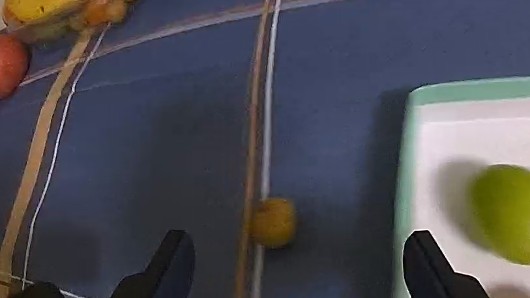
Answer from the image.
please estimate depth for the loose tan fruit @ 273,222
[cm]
The depth is 18.9 centimetres.
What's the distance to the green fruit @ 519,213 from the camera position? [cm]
Approximately 13.7 centimetres.
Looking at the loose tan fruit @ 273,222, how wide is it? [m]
I'd say 0.022 metres.
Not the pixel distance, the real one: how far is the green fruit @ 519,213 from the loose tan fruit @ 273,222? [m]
I'd say 0.112 metres.
